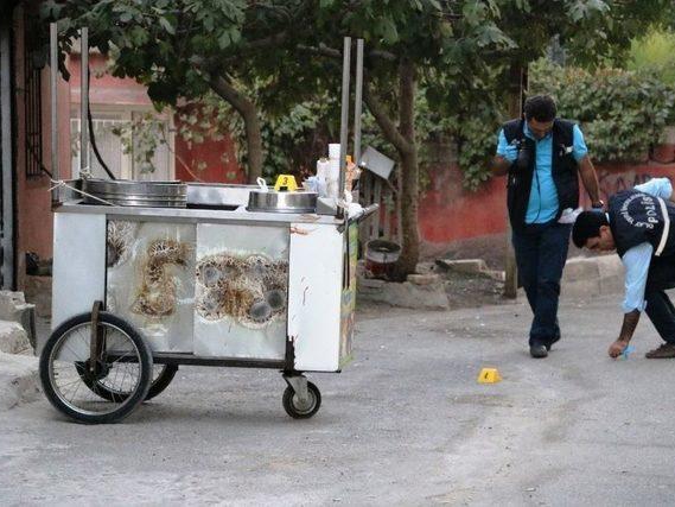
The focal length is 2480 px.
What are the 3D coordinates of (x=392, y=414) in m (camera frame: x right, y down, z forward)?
(0.31, 0.91, 13.94)

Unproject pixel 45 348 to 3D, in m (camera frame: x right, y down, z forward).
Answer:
(-1.51, 0.49, 12.89)

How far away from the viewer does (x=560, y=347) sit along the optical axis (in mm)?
18253

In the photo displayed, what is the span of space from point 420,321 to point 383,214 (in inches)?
417

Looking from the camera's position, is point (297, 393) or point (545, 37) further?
point (545, 37)

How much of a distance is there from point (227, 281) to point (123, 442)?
108 centimetres

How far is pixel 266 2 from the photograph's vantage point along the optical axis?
2018 centimetres

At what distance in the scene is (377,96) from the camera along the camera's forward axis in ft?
85.8

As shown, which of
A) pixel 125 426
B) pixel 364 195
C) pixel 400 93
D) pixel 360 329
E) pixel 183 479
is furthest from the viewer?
pixel 364 195

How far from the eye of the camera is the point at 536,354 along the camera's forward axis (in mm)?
17381

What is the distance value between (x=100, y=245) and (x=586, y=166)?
4945 mm

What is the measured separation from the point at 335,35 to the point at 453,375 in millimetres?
5351

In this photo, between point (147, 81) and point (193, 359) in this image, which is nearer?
point (193, 359)

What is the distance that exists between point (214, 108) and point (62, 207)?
68.7 feet

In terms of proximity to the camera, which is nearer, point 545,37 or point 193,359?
point 193,359

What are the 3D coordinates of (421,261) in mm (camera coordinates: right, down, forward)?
(1103, 109, 32524)

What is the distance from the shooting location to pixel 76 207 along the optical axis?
42.1ft

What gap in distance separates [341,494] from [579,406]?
13.0ft

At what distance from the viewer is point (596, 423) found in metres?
13.5

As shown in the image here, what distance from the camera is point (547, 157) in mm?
16945

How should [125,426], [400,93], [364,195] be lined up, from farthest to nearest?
[364,195] > [400,93] > [125,426]

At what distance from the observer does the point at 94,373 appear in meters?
13.0

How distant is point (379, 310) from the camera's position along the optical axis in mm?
23166
